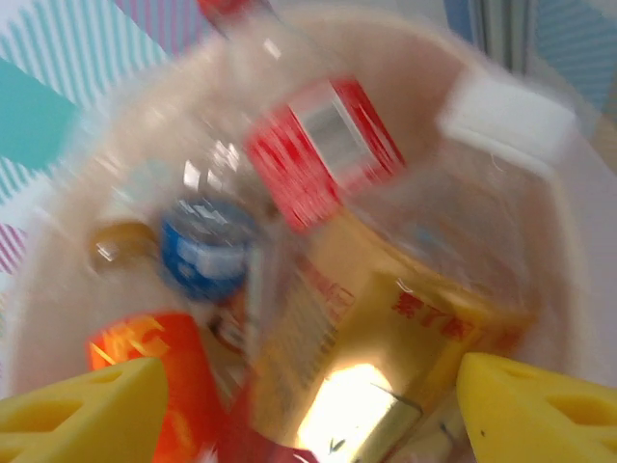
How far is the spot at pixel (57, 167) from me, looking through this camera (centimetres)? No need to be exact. 36
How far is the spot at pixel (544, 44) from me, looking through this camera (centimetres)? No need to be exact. 32
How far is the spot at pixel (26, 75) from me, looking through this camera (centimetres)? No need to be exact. 28
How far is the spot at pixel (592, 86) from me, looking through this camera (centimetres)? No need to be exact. 30
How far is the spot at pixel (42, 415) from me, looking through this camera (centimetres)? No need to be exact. 7
